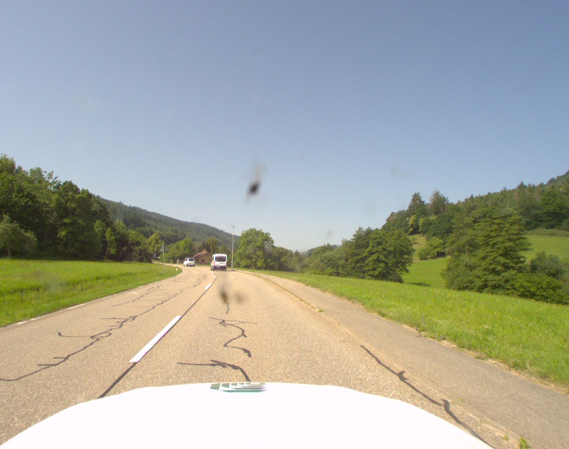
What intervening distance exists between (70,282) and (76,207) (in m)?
54.0

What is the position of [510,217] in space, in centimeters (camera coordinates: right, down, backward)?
(4780, -97, -8253)

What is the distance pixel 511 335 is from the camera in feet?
21.5

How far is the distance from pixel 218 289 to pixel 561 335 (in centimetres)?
1251

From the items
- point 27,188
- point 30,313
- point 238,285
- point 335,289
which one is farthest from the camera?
point 27,188

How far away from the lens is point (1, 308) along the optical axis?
8.04 m

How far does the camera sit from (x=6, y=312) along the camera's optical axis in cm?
785

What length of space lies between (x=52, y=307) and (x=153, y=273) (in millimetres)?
19450

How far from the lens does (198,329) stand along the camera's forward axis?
687cm

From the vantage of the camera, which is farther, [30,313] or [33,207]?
[33,207]

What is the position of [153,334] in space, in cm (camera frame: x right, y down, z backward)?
(-262, 215, -625)

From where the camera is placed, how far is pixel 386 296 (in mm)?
11590

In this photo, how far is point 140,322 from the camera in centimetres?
749

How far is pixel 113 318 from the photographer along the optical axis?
7.94 m

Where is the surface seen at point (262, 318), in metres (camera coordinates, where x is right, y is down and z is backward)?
(-0.59, 2.30, -8.20)

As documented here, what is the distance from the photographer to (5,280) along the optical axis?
1060cm

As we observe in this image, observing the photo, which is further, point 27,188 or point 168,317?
point 27,188

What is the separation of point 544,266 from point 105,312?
9979 cm

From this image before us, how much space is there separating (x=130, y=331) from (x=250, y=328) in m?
2.51

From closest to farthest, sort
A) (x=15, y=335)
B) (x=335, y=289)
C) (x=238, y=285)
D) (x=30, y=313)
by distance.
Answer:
(x=15, y=335) → (x=30, y=313) → (x=335, y=289) → (x=238, y=285)

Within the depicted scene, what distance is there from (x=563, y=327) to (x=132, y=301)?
11437 mm

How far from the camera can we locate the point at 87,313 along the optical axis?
8.61m
